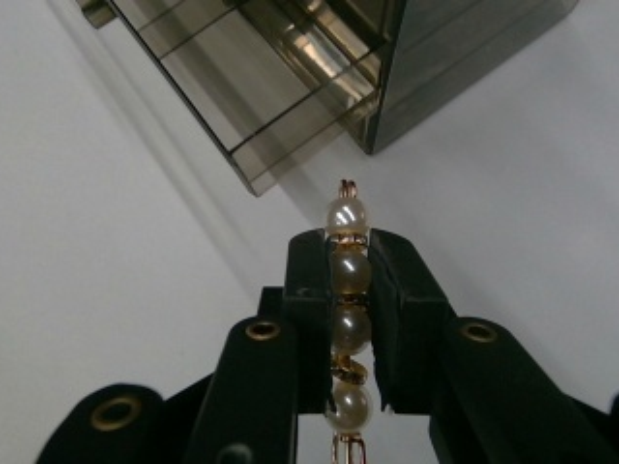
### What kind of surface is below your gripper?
It is a plain, smooth surface that looks white or light grey.

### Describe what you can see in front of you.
My dark gripper jaws are closed around a gold-coloured hair accessory with a row of pearl-like beads. Beyond it is a tinted, see-through container with an open drawer, resting on a pale surface.

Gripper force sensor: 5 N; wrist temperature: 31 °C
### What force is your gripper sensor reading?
The gripper force sensor reads 5 N.

### Order the pearl clip at [349, 290] and the surface at [561, 254] by distance to the camera: which is closest?
the pearl clip at [349, 290]

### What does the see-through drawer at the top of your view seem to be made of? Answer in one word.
Plastic

